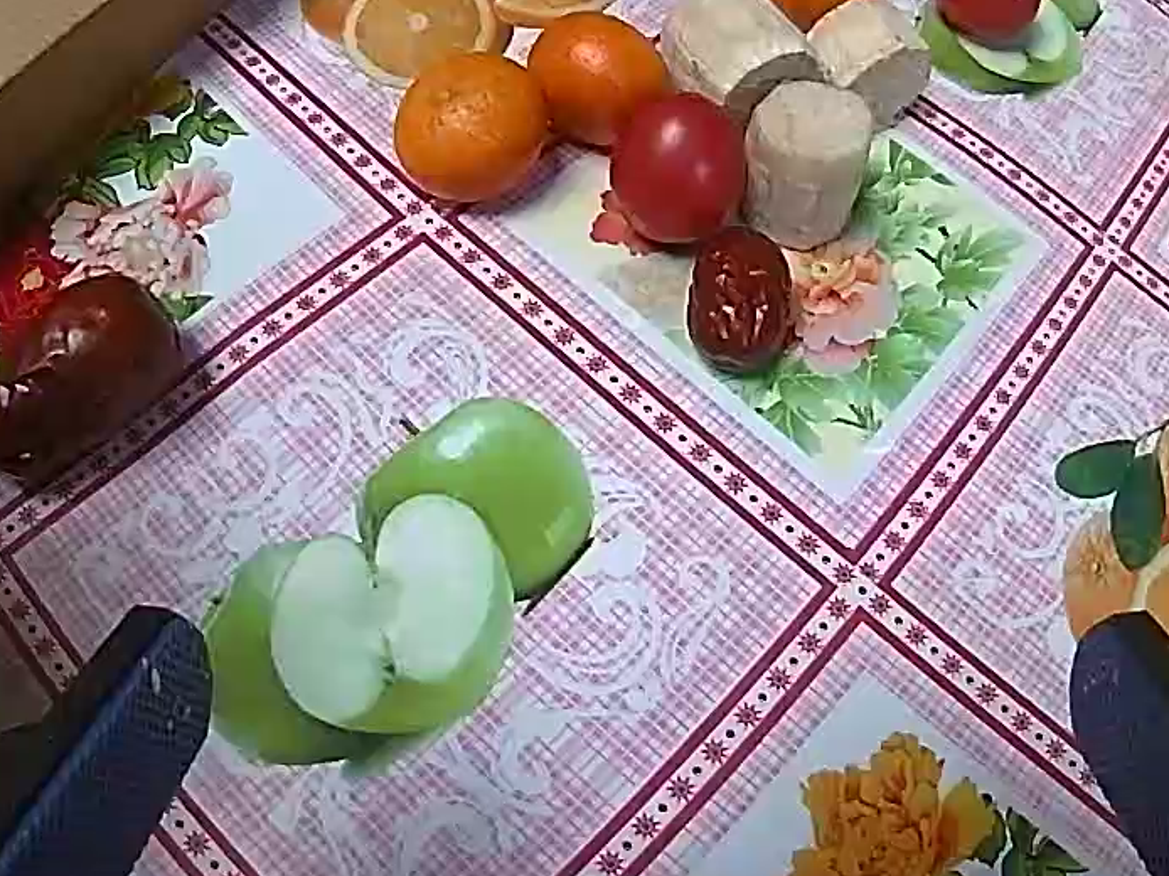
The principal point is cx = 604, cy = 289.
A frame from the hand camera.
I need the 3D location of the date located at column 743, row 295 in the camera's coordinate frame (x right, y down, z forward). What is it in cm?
(2.2, -0.5, 21.0)
